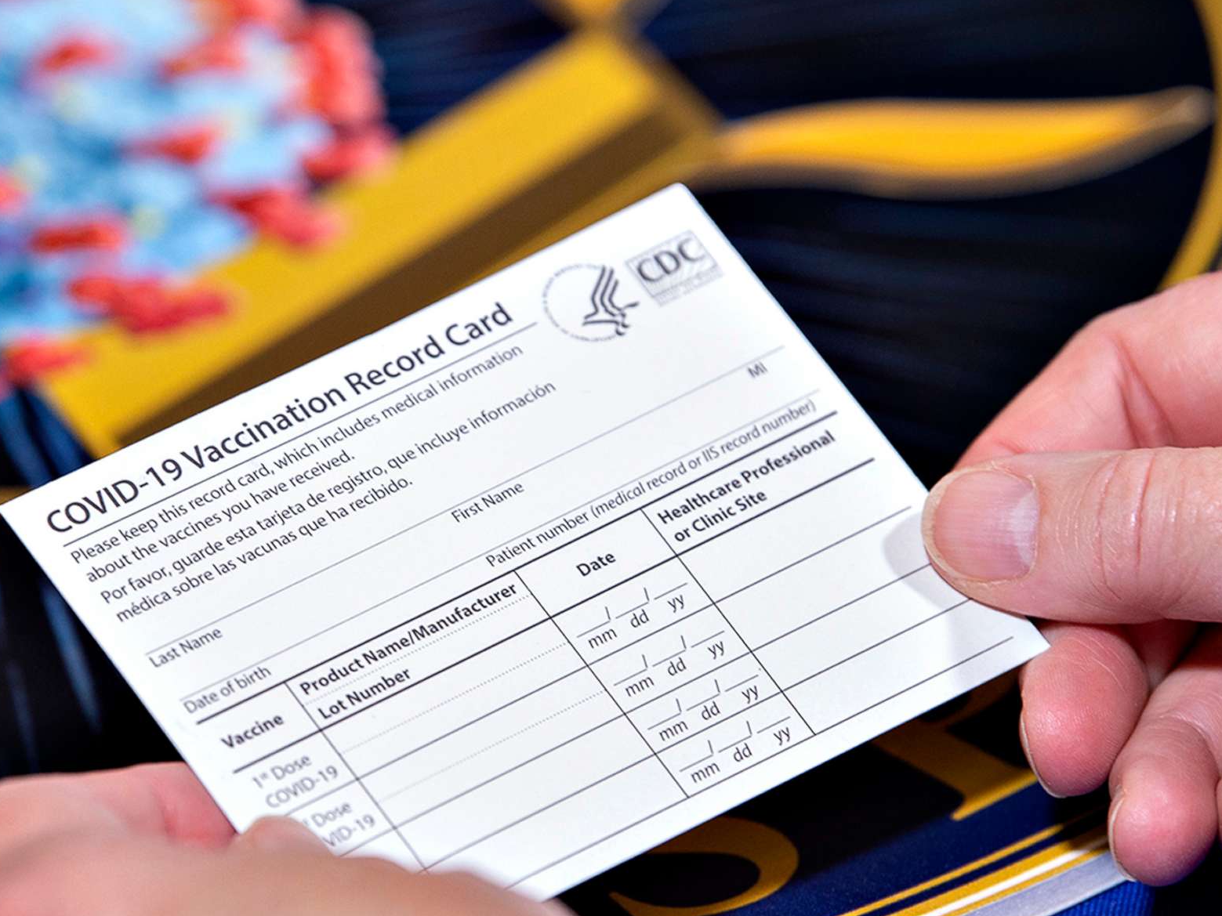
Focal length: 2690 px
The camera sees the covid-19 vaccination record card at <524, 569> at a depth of 33 cm.
